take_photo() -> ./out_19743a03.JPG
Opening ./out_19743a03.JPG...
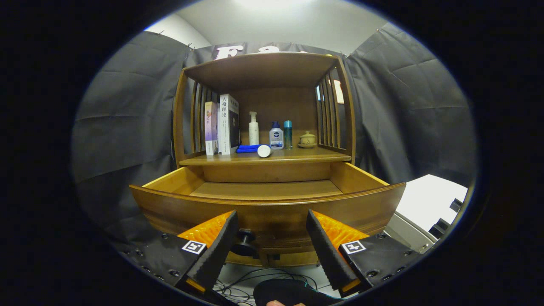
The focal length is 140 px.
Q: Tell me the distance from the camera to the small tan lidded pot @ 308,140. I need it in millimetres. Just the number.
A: 610
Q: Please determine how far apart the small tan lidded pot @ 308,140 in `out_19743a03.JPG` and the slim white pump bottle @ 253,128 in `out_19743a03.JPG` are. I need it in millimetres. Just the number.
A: 250
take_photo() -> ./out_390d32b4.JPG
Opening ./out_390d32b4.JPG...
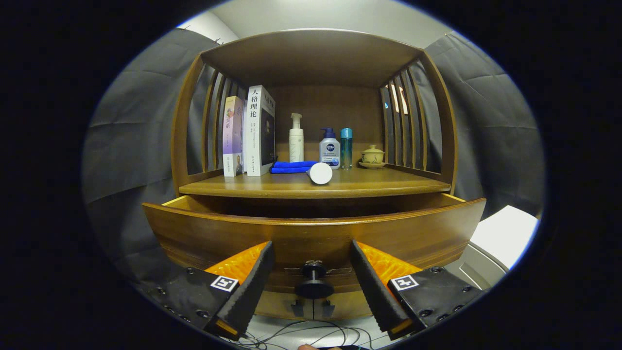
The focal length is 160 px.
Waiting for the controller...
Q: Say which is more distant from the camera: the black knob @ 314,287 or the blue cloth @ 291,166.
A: blue cloth
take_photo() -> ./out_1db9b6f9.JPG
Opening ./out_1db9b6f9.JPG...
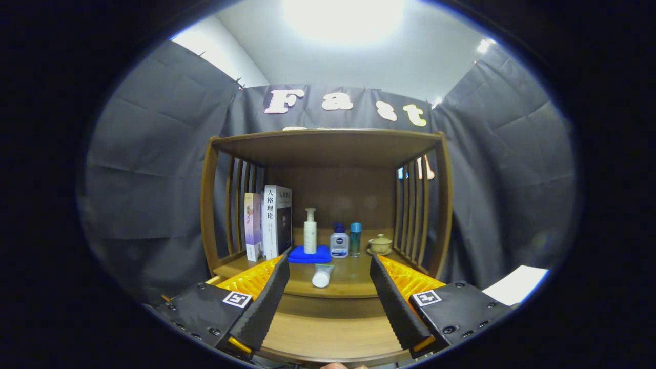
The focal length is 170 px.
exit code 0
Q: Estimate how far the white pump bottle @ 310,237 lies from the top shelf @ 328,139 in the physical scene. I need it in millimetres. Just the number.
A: 368
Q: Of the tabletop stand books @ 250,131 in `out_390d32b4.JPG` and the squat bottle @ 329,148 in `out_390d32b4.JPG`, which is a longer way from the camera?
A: squat bottle
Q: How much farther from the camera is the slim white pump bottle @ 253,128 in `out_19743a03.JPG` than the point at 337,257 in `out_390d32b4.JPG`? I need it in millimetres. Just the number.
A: 459
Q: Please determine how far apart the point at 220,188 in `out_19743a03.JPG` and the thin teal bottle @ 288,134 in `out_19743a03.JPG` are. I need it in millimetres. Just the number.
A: 386
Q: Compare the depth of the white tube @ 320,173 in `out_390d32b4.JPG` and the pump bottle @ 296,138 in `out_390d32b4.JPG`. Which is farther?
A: pump bottle
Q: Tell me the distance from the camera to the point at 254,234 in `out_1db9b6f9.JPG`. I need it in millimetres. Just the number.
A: 452
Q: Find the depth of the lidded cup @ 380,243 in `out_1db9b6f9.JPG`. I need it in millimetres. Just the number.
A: 526
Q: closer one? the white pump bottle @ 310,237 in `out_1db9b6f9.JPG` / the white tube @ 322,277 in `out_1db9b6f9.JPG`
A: white tube
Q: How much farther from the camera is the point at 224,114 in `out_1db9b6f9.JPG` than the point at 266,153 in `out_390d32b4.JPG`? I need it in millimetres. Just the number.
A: 591
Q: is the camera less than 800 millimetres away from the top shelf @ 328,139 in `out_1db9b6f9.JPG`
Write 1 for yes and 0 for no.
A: 1
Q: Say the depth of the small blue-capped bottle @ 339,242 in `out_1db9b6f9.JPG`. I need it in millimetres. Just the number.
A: 531
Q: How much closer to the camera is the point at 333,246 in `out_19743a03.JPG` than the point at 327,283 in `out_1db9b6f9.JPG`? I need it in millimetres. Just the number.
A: 252
